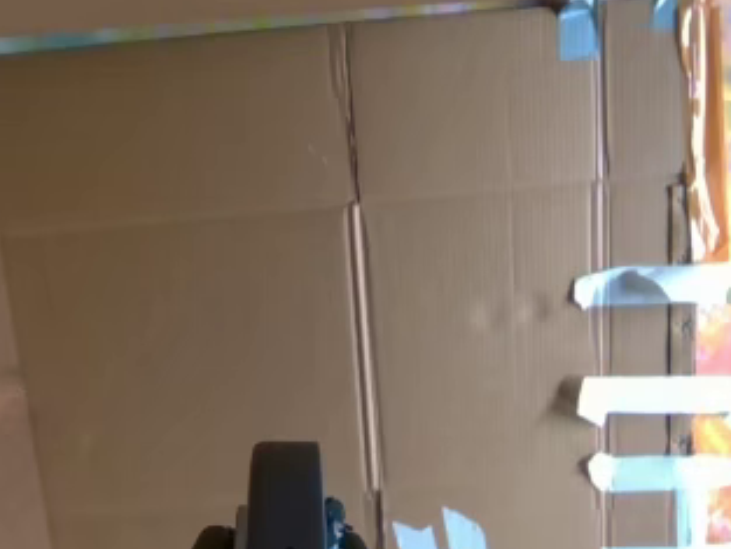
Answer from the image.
the spot at pixel (117, 262) distance from lens - 908 millimetres
measured depth of the spot at pixel (1, 409) - 843 millimetres
measured depth of the spot at pixel (286, 522) - 81 millimetres
distance camera to the spot at pixel (627, 519) - 1040 millimetres
depth of the spot at pixel (283, 73) - 891 millimetres
3D distance between the spot at pixel (283, 73) and the spot at pixel (117, 262) - 303 millimetres
estimated depth of the spot at pixel (5, 295) - 894 millimetres
